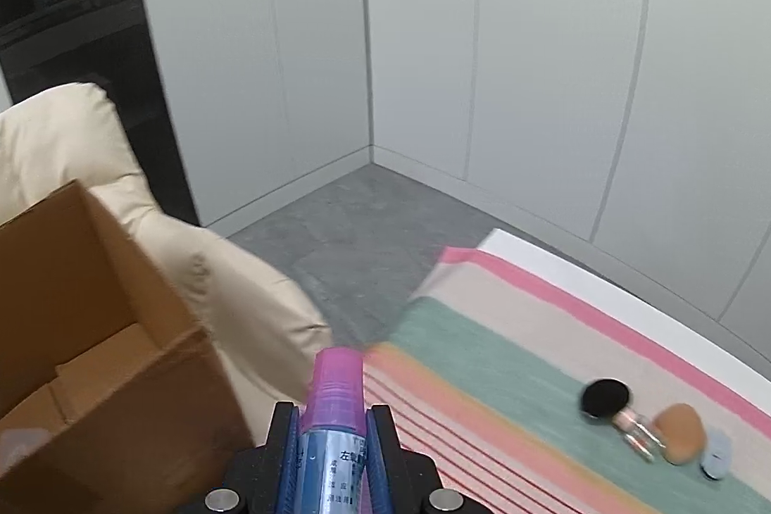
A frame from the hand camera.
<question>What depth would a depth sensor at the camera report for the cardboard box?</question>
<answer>8.7 in.</answer>
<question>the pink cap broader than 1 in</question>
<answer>no</answer>
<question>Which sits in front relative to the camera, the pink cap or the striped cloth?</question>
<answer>Pretty sure it's the pink cap.</answer>
